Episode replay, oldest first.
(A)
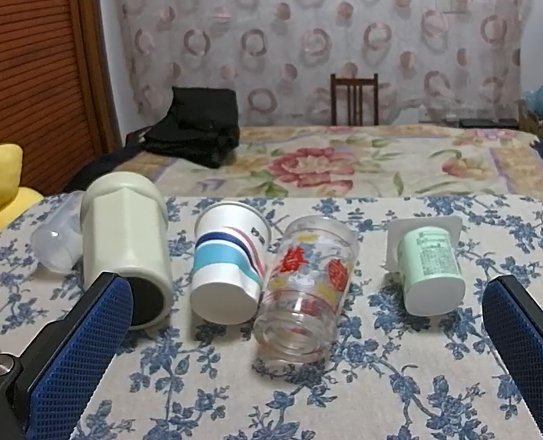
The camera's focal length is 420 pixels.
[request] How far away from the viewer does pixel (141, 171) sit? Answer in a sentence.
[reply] Its depth is about 47.3 inches.
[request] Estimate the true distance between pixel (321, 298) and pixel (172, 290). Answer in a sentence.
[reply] It's about 4.6 inches.
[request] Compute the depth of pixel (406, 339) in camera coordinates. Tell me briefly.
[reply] Close to 11.4 inches.
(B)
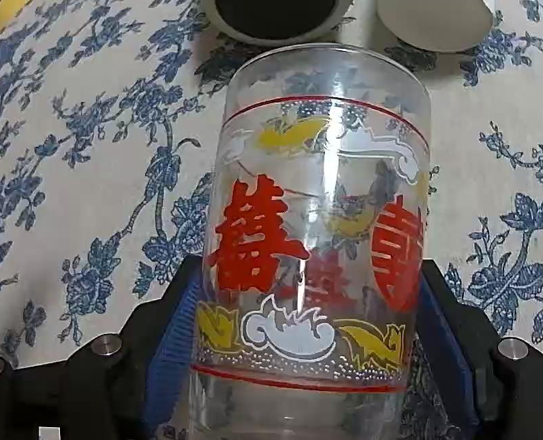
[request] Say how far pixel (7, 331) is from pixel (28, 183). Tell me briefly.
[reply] Straight line: 3.1 inches.
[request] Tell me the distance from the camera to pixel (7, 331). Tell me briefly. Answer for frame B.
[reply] Somewhere near 6.4 inches.
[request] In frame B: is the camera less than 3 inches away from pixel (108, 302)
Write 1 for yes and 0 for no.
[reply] 0
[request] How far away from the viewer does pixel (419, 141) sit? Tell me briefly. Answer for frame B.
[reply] Somewhere near 3.9 inches.
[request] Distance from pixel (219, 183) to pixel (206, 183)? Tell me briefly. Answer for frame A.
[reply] Estimated: 1.5 inches.
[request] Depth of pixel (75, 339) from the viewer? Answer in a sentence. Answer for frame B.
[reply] The depth is 6.0 inches.
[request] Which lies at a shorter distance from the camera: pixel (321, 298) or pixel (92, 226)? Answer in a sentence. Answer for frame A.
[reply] Pixel (321, 298) sits closer.
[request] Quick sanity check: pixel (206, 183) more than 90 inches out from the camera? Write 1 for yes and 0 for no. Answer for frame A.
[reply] 0
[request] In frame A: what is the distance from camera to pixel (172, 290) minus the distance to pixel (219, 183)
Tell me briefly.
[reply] Just about -34.6 inches.
